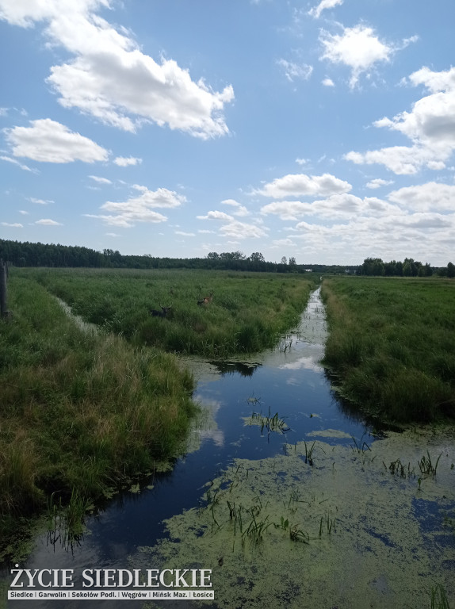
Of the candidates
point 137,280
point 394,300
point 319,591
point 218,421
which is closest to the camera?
point 319,591

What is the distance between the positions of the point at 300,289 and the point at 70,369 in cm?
3510

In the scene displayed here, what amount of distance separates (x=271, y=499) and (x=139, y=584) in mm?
1906

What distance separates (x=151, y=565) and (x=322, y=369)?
27.5 feet

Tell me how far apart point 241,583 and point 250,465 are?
7.15 feet

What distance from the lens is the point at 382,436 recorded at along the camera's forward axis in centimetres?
688

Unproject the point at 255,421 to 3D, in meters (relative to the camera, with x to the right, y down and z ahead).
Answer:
(0.54, 2.25, 7.40)

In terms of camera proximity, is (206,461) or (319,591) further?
(206,461)

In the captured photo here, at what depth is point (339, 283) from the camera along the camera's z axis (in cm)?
5894

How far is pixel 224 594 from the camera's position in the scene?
3445 millimetres

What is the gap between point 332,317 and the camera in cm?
2112

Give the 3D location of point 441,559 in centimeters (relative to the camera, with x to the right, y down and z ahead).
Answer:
(217, 259, 390)

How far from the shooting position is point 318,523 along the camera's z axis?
4418 millimetres

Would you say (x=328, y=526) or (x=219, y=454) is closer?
(x=328, y=526)

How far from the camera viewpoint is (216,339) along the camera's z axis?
1262cm

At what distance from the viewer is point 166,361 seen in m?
9.12

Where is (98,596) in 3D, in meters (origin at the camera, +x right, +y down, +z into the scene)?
(-1.15, 2.61, 3.44)

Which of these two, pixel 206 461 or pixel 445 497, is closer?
pixel 445 497

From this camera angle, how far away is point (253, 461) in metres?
5.84

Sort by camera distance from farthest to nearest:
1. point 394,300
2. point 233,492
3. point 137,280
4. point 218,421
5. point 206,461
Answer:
1. point 137,280
2. point 394,300
3. point 218,421
4. point 206,461
5. point 233,492

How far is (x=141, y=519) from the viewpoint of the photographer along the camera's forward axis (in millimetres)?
4512

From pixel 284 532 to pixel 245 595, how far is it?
0.93 meters

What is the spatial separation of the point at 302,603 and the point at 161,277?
4829 centimetres
